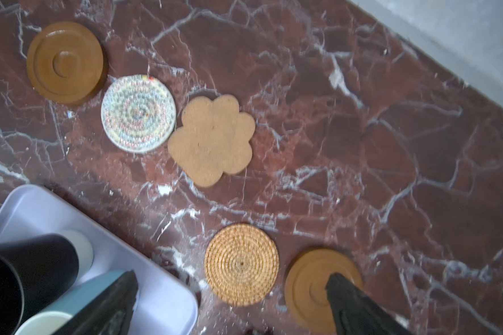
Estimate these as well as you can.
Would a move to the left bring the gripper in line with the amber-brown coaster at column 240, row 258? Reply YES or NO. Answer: NO
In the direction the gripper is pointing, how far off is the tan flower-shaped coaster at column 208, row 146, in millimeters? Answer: 200 millimeters
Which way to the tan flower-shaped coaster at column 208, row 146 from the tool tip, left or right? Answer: left
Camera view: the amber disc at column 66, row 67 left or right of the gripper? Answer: left
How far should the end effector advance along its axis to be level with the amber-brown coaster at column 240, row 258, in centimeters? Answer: 13.1 centimeters
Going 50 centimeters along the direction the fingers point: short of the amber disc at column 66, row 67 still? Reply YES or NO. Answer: NO
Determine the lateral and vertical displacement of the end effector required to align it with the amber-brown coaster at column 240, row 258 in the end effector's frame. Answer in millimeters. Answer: right 19 millimeters, down 139 millimeters
